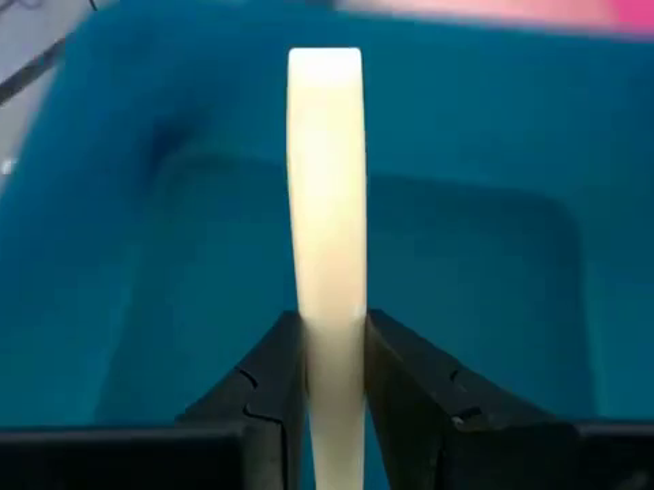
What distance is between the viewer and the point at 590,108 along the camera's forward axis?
14.2 cm

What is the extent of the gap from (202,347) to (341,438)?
0.060 m

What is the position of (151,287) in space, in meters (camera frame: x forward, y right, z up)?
(0.150, -0.062, -0.015)

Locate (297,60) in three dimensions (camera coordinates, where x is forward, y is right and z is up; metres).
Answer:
(0.096, -0.007, 0.040)

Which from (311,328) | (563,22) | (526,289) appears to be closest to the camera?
(311,328)

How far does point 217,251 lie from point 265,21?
3.01 inches

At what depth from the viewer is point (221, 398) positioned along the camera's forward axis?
6.3 centimetres

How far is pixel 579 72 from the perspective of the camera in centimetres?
13.2

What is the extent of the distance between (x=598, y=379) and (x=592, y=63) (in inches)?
3.73

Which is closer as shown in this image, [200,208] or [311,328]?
[311,328]

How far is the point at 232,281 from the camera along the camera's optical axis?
6.01 inches

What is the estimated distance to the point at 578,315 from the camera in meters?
0.153

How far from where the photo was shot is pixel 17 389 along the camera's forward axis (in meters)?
0.101

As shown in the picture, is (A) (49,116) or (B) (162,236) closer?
(A) (49,116)

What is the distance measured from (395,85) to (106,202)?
10.0cm

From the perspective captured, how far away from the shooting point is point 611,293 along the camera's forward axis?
0.155 meters

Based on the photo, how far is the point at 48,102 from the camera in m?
0.103
